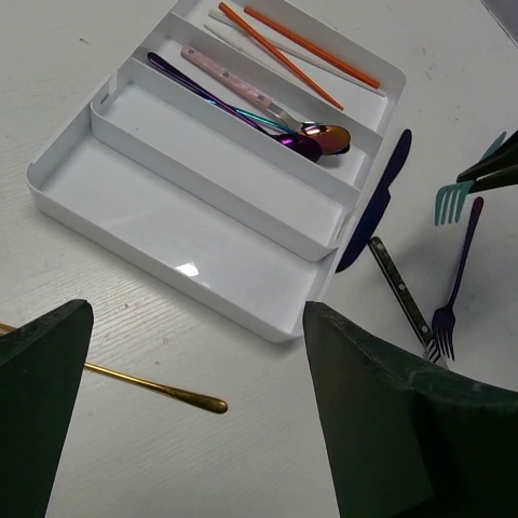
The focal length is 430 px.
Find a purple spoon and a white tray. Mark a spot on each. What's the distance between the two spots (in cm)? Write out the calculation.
Purple spoon: at (297, 142), depth: about 43.1 cm
White tray: at (158, 175), depth: about 41.1 cm
Offset in the image plane: about 14.4 cm
Depth offset = 43.1 - 41.1 = 2.0 cm
Distance = sqrt(offset in the image plane^2 + depth offset^2) = sqrt(14.4^2 + 2.0^2) = 14.5 cm
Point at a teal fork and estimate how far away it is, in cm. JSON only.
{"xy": [450, 199], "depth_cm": 34.1}
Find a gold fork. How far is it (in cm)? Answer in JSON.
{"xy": [203, 401], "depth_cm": 35.5}
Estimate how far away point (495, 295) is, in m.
0.46
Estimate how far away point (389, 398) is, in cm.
7.8
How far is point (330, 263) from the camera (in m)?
0.39
